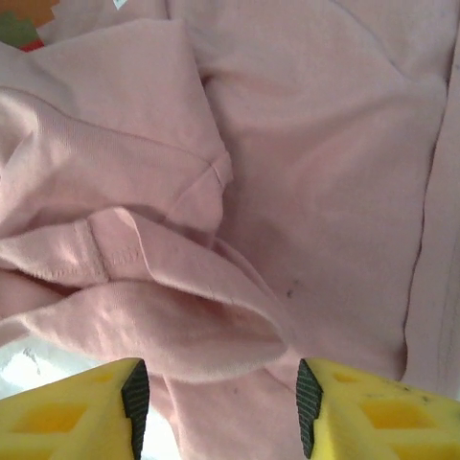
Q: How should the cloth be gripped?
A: Gently pinch a raised fold.
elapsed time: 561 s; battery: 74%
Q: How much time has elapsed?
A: 561 seconds have elapsed.
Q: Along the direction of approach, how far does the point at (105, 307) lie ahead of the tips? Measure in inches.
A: ~2.2 inches
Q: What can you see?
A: I can see a pink piece of fabric that looks like clothing, two yellow gripper fingers with dark ribbed pads, and a bit of something orange, green and red in the top left corner.
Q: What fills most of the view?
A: Crumpled, folded pink fabric covers most of the view, with a bright white area showing at the lower left.
